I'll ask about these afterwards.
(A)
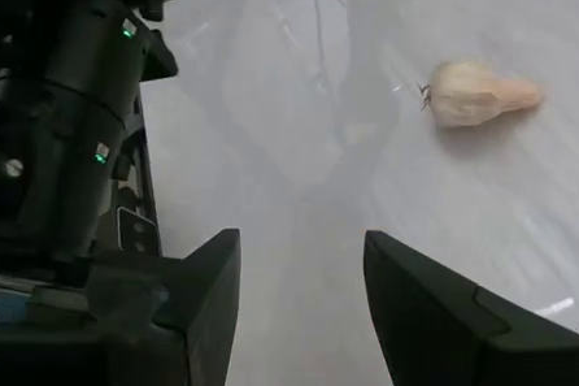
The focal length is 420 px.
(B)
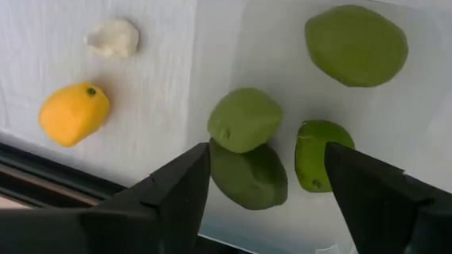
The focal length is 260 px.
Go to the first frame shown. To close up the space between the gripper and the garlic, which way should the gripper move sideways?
right
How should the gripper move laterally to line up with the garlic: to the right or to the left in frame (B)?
left
